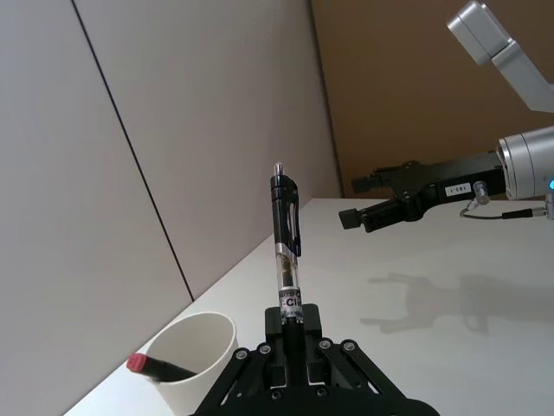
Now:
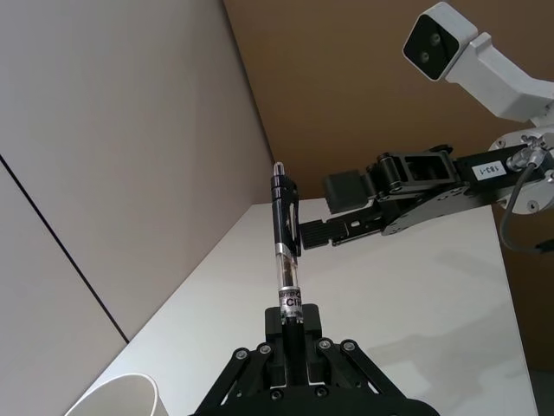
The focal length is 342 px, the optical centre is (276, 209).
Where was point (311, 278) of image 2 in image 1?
[370, 266]
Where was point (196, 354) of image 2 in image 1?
[257, 317]
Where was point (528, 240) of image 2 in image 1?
out of view
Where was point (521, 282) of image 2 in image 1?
out of view
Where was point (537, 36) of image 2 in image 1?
out of view
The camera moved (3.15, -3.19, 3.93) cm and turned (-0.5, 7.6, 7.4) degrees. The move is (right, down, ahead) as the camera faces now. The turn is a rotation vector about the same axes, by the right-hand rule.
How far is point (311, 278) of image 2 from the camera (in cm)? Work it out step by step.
Same point in image 1: (370, 266)
Lens distortion: small
With the camera's turn undone = (370, 266) rotated by (0.5, -7.6, -7.4) degrees = (329, 252)
Shift in y = 252 - 278 = -26 px
Pixels from centre = 252 - 209 = 43 px
Depth = (focal length * move down - pixels from centre * move ahead) / shift = (342 * (-3.19) - 43 * 3.93) / (-26) = (-1090.98 - 168.99) / (-26) = -1259.97 / (-26) = 48.5 cm
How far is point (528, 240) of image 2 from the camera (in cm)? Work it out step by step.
Same point in image 1: out of view, so can't triangulate
Depth by eye: about 65.8 cm
